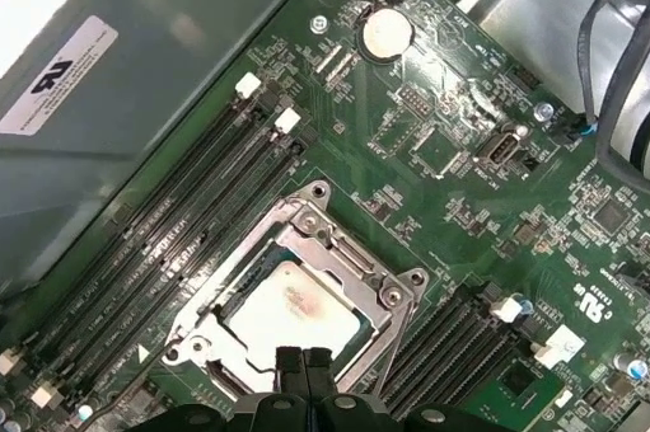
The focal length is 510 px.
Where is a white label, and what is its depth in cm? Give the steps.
Position in the image: (66, 69)
Edge pixels: (12, 133), (105, 23)
Size in pixels = √((105 - 12)² + (133 - 23)²) = 144 px
Real size ≈ 3.0 cm
Distance = focal length · real size / size in pixels = 510 · 3.0 / 144 = 10.6 cm
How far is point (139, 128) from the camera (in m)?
0.180
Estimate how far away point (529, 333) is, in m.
0.198
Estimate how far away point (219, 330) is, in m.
0.208
